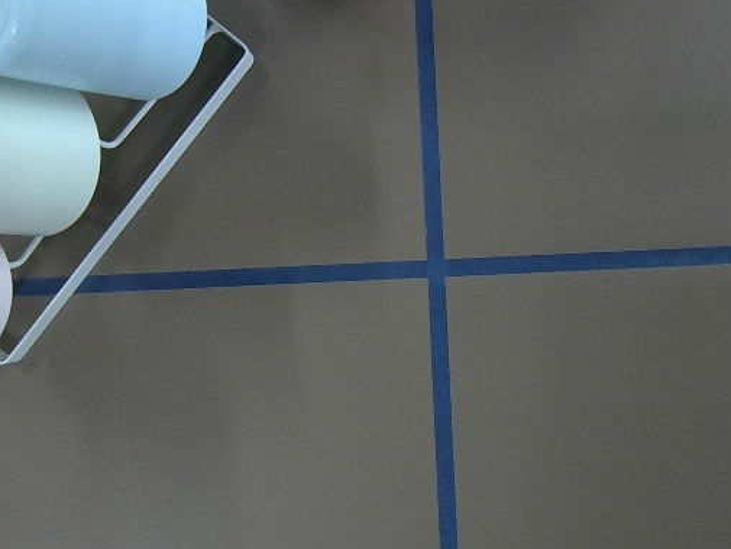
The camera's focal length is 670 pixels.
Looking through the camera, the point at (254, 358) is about 38.8 cm away.
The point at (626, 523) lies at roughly 37.2 cm from the camera.
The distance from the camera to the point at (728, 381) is 36.8 cm.
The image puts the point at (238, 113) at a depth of 38.9 cm.
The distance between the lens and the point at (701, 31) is 36.9 cm.
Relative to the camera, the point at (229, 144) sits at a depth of 38.9 cm.
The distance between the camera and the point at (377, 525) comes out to 38.3 cm.
